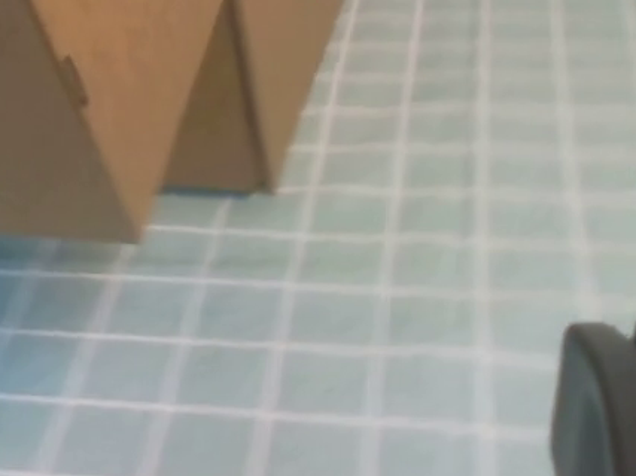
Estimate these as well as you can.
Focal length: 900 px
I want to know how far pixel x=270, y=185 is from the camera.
505 mm or so.

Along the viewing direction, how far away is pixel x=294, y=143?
Estimated at 544 mm.

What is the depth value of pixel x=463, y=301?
About 437 mm from the camera.

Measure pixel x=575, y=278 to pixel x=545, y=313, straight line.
Approximately 28 mm.

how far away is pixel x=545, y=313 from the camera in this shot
The depth is 427 mm.

